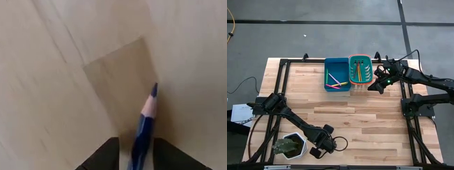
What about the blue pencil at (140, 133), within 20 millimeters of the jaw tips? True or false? True
